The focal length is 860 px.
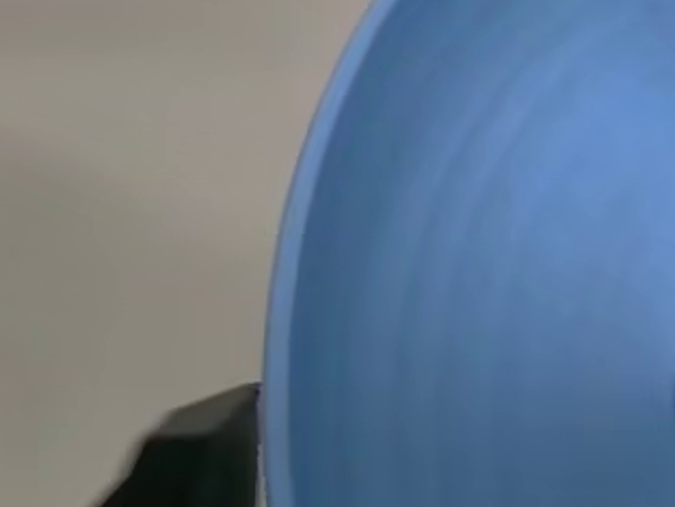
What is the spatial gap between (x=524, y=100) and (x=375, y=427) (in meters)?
0.05

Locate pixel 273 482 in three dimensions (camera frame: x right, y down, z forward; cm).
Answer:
(-0.6, 2.1, 7.8)

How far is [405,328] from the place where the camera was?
0.10 meters

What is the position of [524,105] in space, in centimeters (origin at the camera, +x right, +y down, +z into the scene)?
(2.4, -1.9, 11.2)

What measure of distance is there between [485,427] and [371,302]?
0.02 m

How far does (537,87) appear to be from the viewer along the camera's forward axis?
11.2 cm

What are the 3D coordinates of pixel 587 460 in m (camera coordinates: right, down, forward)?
(0.031, 0.026, 0.102)

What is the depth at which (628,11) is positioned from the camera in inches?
4.52

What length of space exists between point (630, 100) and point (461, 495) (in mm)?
58

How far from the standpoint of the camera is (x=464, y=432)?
10.0 centimetres

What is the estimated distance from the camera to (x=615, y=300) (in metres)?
0.11

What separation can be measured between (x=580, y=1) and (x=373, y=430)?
0.202 feet

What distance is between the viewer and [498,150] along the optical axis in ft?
0.36

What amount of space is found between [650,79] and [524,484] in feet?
0.19

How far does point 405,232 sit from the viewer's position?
4.09 inches

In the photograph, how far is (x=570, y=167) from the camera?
0.372 feet

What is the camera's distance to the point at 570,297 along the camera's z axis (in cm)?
10.9
